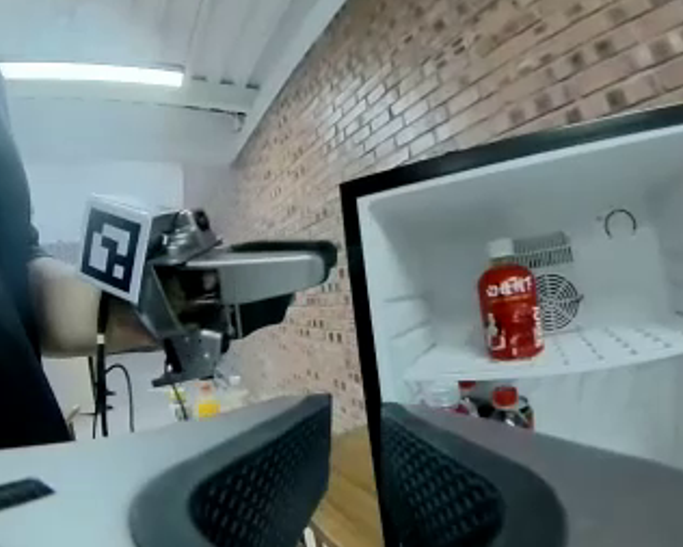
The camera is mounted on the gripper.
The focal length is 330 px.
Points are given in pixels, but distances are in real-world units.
Input: How far apart, point to point, are the point at x=502, y=206 and the point at x=370, y=117?
Output: Straight line: 40.5 in.
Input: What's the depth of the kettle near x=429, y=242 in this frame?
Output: This photo doesn't show any kettle.
Input: Find a red drink. Give the pixel, then the depth in inches.
Output: x=506, y=305, 13.6 in
Input: If I'm looking through this camera, how far away is the point at x=158, y=290?
Output: That's 8.5 in.
